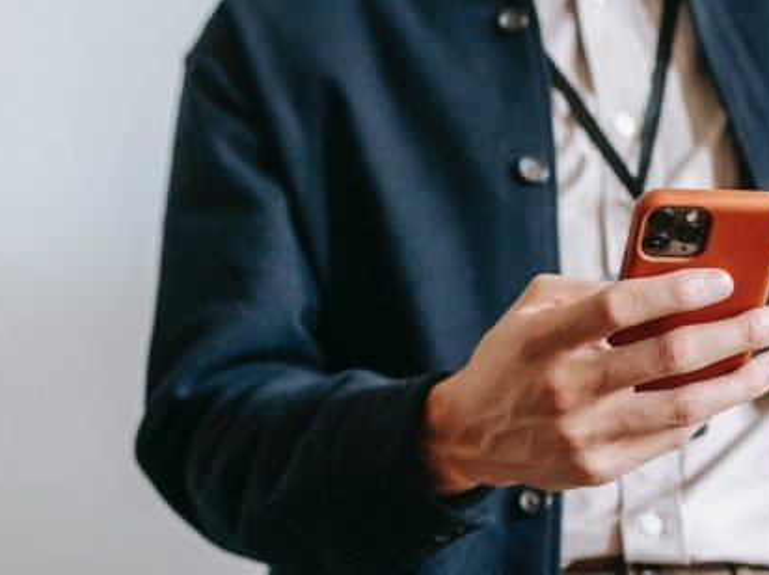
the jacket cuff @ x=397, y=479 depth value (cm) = 118.8
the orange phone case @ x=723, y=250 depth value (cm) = 104.7
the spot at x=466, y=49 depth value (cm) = 145.7
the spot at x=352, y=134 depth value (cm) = 142.9
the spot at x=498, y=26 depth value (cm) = 145.3
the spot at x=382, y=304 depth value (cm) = 141.9
